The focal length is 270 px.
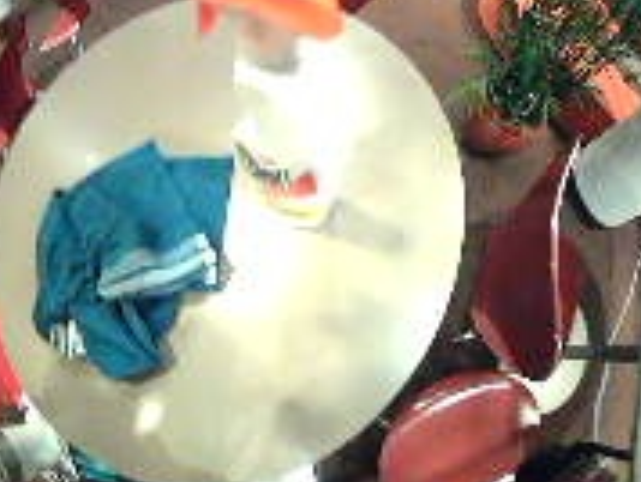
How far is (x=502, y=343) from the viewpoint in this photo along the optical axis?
1.495 ft

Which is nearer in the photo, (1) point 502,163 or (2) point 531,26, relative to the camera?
(2) point 531,26

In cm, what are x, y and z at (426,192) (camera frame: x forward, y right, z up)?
(35.8, 14.8, 6.7)

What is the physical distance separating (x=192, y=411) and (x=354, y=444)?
973mm

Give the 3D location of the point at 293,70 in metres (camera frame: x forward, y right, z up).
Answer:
(0.142, -0.018, 0.100)

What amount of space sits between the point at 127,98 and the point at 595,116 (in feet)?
7.603

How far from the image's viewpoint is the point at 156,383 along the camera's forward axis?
293mm

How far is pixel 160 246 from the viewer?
306 mm

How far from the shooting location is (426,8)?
1.774 metres

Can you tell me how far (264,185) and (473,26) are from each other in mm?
2726

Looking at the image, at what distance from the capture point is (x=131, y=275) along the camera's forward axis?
265 mm

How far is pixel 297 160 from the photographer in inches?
8.08

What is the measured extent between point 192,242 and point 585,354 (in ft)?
4.201

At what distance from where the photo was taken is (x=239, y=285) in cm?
32.7

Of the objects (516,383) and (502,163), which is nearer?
(516,383)

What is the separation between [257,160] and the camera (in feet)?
0.755

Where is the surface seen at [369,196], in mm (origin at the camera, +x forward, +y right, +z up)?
(356, 65, 60)

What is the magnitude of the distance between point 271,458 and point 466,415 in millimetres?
602

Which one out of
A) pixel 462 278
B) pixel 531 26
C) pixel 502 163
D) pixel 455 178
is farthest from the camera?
pixel 502 163

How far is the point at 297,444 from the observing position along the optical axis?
277 millimetres

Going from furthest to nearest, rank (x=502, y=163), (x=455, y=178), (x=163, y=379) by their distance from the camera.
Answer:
(x=502, y=163) → (x=455, y=178) → (x=163, y=379)

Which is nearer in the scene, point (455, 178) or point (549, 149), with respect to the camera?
point (455, 178)

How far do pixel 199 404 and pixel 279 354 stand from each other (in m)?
0.118
